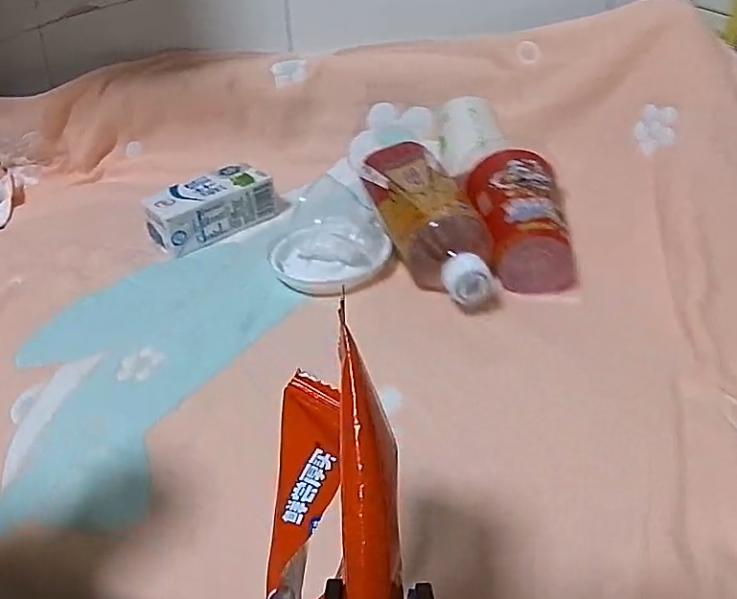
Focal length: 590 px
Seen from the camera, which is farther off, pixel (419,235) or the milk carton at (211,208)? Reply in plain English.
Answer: In terms of distance to the camera, between pixel (419,235) and the milk carton at (211,208) the larger belongs to the milk carton at (211,208).
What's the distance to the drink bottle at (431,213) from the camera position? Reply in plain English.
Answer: The scene depth at the drink bottle at (431,213) is 15.9 inches.
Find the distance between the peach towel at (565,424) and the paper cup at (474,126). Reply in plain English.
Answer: Taking depth into account, the peach towel at (565,424) and the paper cup at (474,126) are 11.8 inches apart.
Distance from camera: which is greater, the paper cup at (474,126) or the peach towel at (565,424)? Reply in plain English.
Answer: Depth comparison of the paper cup at (474,126) and the peach towel at (565,424): the farther is the paper cup.
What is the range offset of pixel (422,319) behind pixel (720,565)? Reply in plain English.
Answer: The additional distance from the camera to pixel (422,319), beyond pixel (720,565), is 7.0 inches.
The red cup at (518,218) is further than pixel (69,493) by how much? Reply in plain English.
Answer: Seen from the camera, the red cup at (518,218) lies further off than pixel (69,493) by about 4.6 inches.
